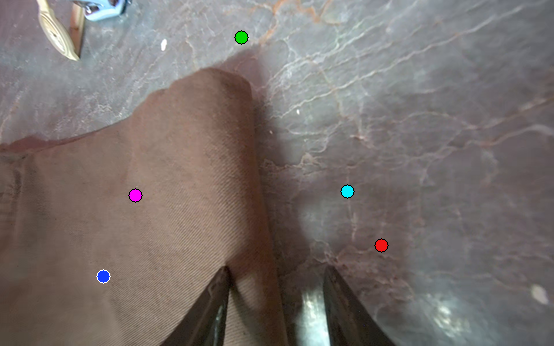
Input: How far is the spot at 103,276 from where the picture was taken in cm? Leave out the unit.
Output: 14.9
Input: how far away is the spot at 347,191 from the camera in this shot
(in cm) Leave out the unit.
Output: 9.5
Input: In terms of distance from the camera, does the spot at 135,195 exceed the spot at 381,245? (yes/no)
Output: Yes
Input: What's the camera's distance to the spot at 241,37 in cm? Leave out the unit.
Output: 11.9
